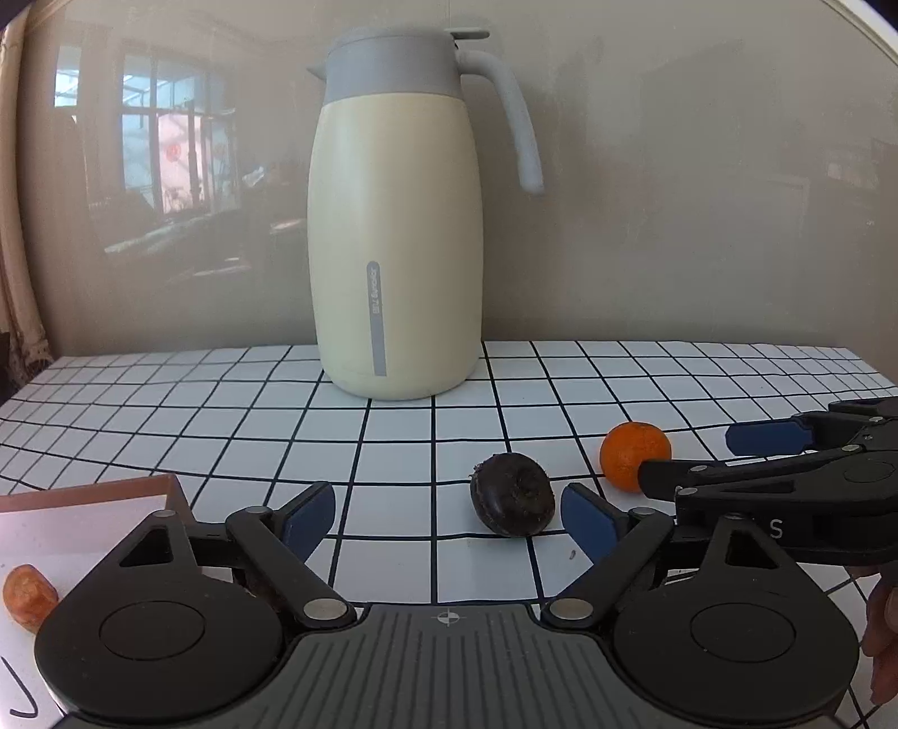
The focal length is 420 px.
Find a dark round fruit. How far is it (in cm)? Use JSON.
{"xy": [512, 497], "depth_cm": 18.7}
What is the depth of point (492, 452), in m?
0.256
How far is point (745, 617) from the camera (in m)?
0.049
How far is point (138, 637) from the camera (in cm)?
4.3
